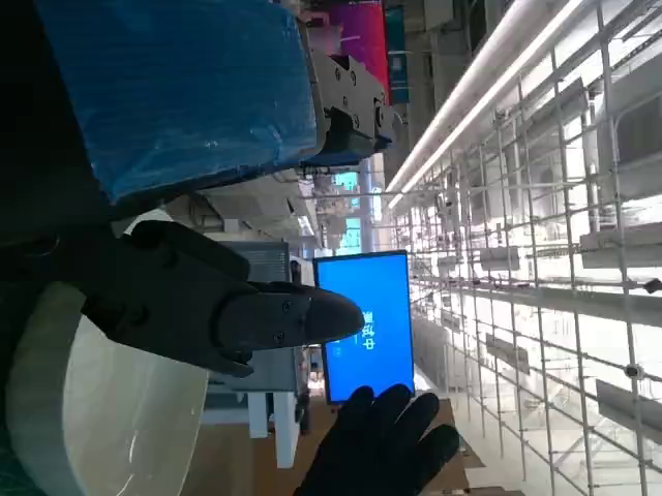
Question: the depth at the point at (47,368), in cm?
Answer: 22.7 cm.

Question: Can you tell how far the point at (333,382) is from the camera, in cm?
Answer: 161.2 cm.

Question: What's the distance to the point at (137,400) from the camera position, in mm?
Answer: 393 mm.

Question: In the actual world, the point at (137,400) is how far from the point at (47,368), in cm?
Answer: 18.6 cm.

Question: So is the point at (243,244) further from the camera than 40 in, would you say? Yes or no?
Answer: Yes.

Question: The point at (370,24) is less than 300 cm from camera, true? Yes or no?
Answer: Yes.

